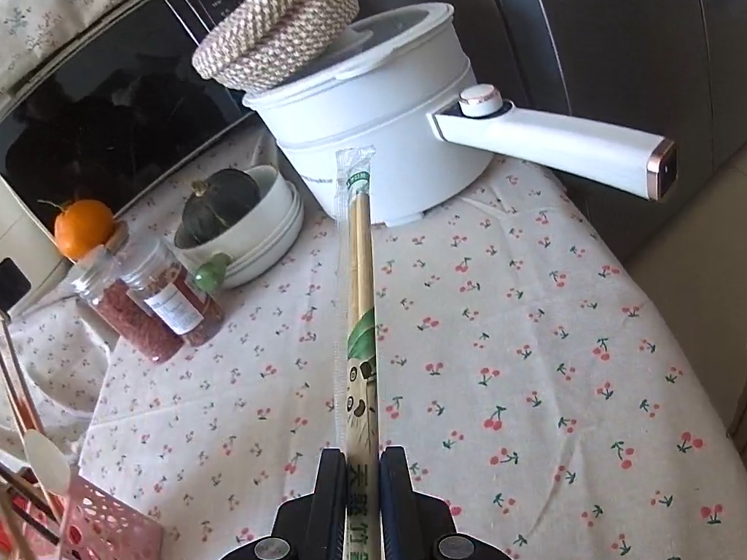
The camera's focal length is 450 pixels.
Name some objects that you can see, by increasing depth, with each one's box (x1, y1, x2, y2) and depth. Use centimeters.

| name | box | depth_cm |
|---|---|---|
| white rice cooker | [243, 3, 676, 225] | 32.7 |
| glass jar | [68, 245, 184, 363] | 39.4 |
| glass jar | [120, 235, 224, 346] | 40.8 |
| orange fruit | [54, 199, 114, 261] | 44.8 |
| white bowl | [173, 165, 294, 271] | 45.9 |
| dark green pumpkin | [176, 168, 261, 249] | 46.1 |

